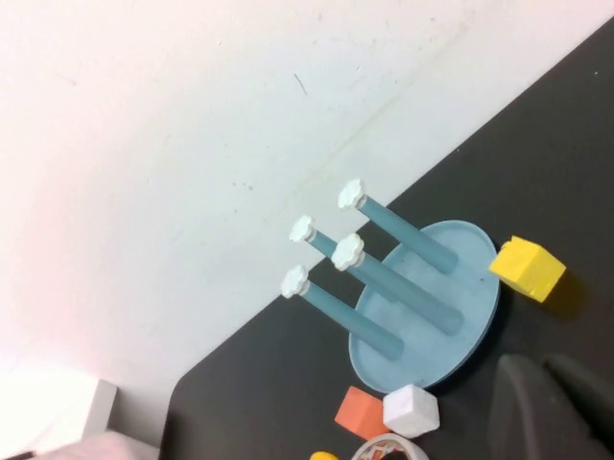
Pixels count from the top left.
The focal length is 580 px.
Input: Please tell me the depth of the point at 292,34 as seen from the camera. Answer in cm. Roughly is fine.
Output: 45 centimetres
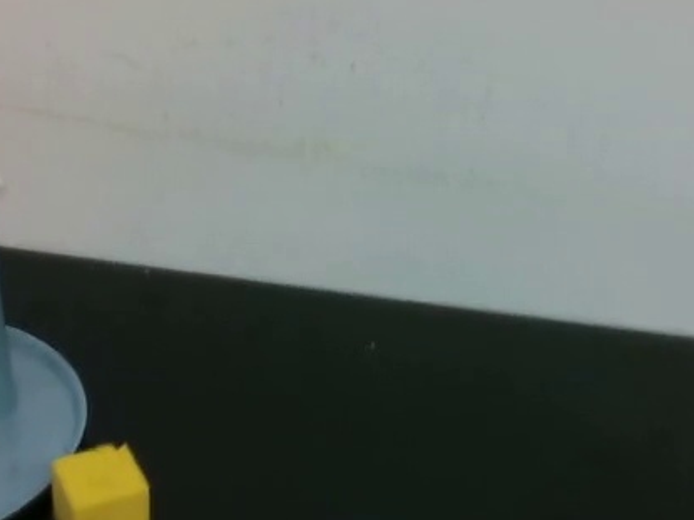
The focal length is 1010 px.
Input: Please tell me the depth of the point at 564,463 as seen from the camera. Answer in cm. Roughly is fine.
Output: 42 centimetres
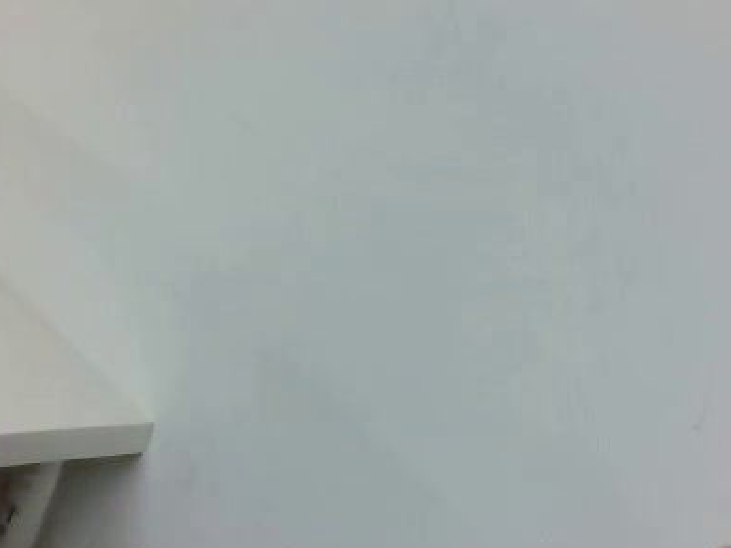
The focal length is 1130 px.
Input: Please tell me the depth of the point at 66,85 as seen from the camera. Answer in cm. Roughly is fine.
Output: 115 centimetres
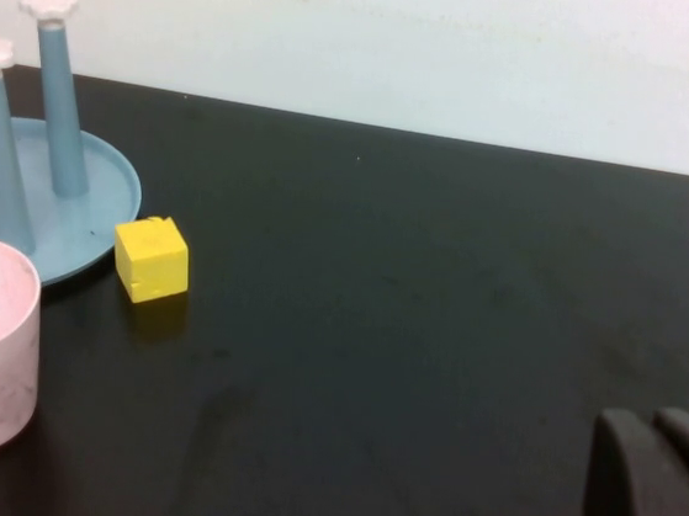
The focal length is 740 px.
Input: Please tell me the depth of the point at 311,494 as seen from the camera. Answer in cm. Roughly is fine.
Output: 28 centimetres
